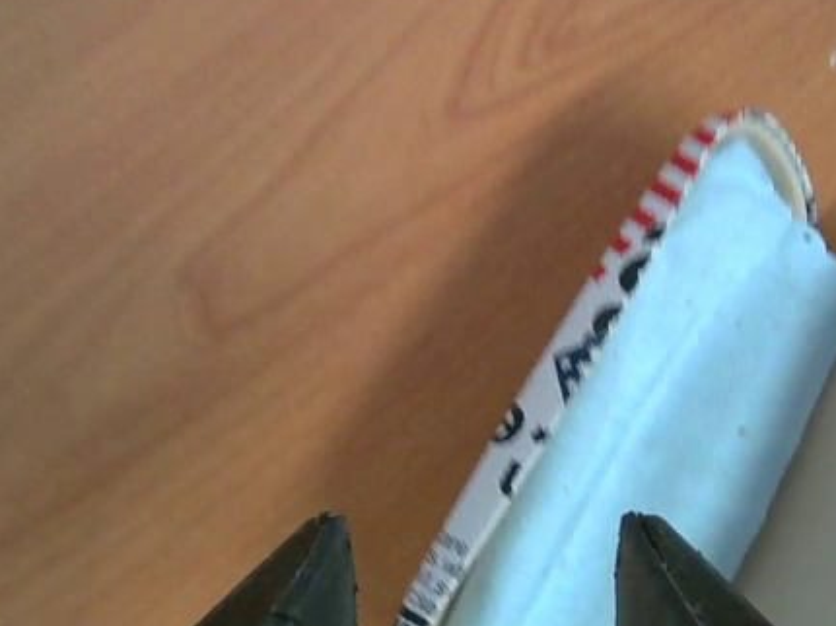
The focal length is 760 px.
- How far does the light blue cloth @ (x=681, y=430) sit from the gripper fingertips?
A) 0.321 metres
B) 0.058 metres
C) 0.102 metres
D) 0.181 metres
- C
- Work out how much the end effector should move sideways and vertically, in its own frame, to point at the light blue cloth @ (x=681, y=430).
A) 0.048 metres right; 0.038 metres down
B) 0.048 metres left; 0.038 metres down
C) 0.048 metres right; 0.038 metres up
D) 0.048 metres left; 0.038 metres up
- A
